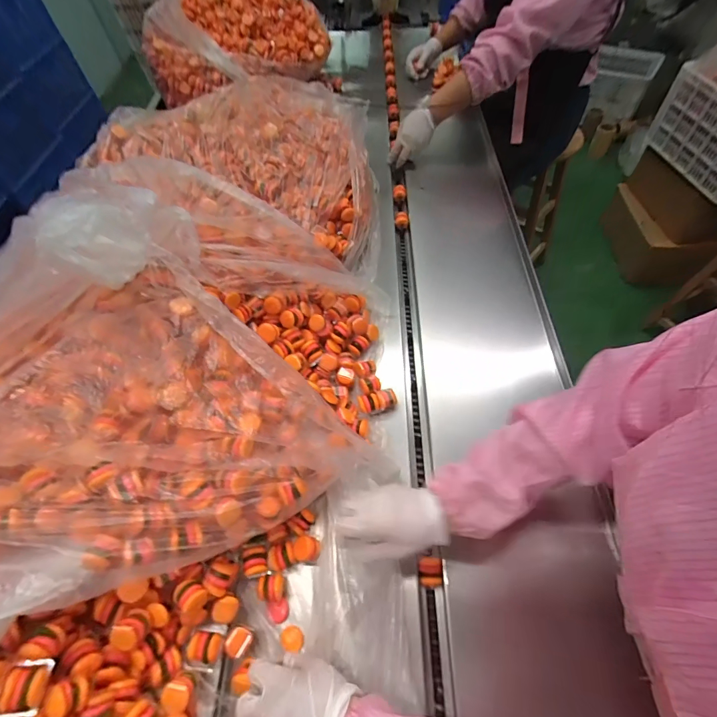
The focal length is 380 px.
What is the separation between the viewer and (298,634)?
1.537ft

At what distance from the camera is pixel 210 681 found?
431 millimetres

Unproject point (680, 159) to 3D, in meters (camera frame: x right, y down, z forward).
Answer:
(1.241, -0.767, 1.459)

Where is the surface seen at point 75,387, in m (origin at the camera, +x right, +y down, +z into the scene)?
(-0.320, 0.033, 0.428)

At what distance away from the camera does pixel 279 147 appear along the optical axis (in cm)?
75.5

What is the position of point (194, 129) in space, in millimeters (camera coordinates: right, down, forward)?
(-325, -454, 752)

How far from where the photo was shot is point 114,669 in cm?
40.4

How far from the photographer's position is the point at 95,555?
37.8cm

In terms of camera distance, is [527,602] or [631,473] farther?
[527,602]

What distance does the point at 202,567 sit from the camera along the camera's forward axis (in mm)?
452

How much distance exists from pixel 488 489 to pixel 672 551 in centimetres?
15.0

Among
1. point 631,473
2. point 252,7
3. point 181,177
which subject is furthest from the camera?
point 252,7

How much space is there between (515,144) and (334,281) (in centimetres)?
89.0

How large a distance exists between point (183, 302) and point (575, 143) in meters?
1.452

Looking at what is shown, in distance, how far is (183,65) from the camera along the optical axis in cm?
97.0

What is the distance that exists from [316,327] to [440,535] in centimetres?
38.7

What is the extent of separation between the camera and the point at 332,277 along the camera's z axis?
657mm

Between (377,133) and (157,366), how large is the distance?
967 mm

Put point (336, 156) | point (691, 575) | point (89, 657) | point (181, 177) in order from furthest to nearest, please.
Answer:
point (336, 156), point (181, 177), point (89, 657), point (691, 575)

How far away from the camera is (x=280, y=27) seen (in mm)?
1071

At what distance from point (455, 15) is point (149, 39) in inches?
35.83

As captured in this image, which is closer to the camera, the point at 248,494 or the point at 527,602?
the point at 248,494
